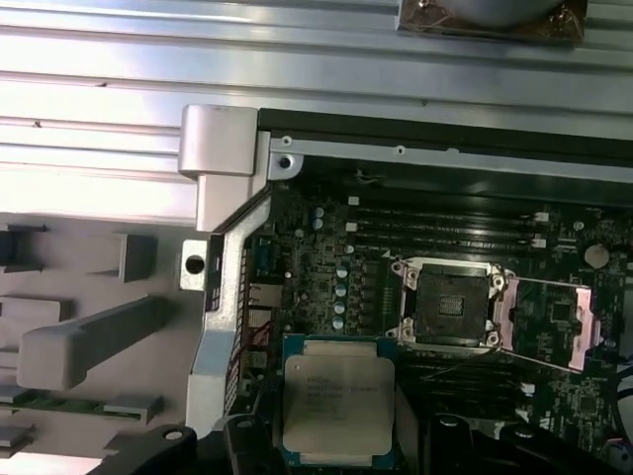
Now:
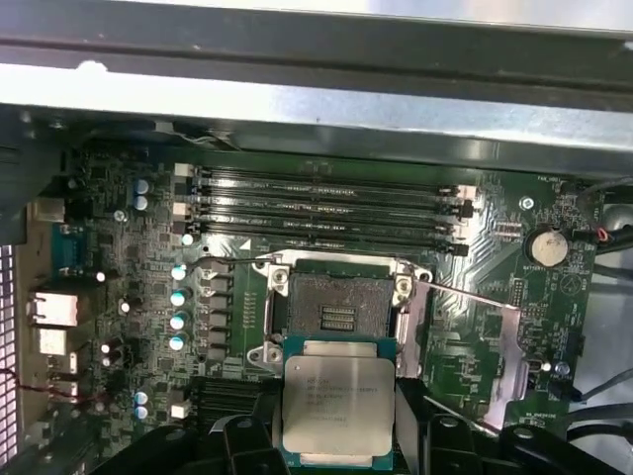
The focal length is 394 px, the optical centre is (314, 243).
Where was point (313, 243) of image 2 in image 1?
[434, 253]
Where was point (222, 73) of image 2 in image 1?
[505, 155]
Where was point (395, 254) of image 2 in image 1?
[490, 260]
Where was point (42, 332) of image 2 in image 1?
[254, 311]
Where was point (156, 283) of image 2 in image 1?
[321, 281]
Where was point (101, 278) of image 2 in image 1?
[288, 275]
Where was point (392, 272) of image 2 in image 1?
[488, 273]
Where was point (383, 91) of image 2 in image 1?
[569, 163]
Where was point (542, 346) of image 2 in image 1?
hidden
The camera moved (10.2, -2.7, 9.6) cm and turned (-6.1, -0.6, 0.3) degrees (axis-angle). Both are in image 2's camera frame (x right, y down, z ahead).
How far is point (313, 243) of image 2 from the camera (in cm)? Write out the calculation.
Same point in image 1: (434, 253)
Lens distortion: small
Without the rotation = (434, 253) rotated by (6.1, 0.6, -0.3) degrees = (439, 210)
Disparity in x = 439 − 313 = 126 px
Pixels from centre = 439 − 314 = 125 px
Depth = (focal length × move right − pixels from centre × move ahead) ÷ disparity = (394 × 10.2 − 125 × 9.6) ÷ 126 = (4018.8 − 1200) ÷ 126 = 2818.8 ÷ 126 = 22.4 cm
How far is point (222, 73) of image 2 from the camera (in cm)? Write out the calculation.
Same point in image 1: (505, 155)
Lens distortion: small
Without the rotation = (505, 155) rotated by (6.1, 0.6, -0.3) degrees = (515, 108)
Disparity in x = 515 − 222 = 293 px
Pixels from centre = 515 − 314 = 201 px
Depth = (focal length × move right − pixels from centre × move ahead) ÷ disparity = (394 × 10.2 − 201 × 9.6) ÷ 293 = (4018.8 − 1929.6) ÷ 293 = 2089.2 ÷ 293 = 7.1 cm
